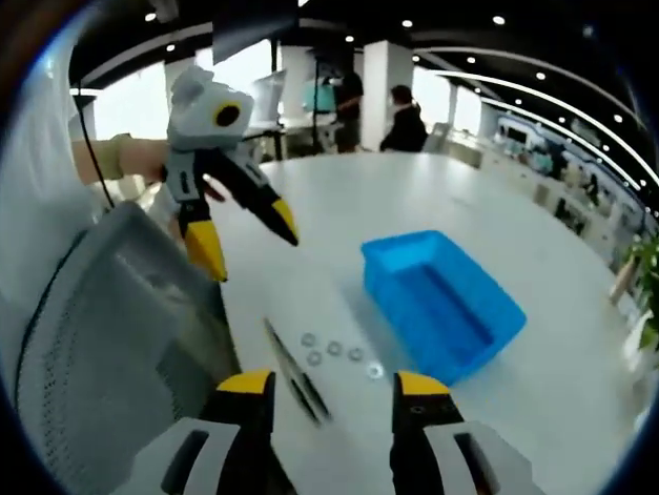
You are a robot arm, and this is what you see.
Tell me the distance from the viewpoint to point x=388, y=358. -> 18.8 centimetres.
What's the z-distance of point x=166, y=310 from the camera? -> 18.9 centimetres.
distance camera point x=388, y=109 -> Roughly 340.2 centimetres.
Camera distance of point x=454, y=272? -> The depth is 25.1 centimetres.
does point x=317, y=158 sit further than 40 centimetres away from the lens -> Yes
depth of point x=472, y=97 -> 380.3 centimetres, roughly.
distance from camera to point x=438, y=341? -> Around 14.7 centimetres.
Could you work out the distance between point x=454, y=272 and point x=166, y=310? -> About 34.5 centimetres.
